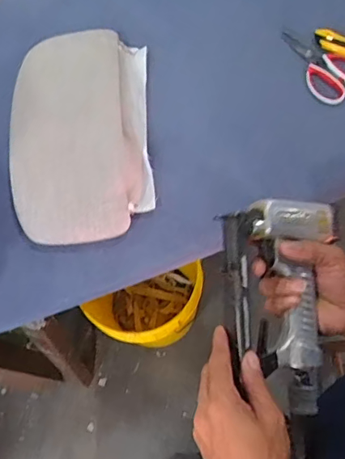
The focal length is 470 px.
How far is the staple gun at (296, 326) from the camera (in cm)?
46.6
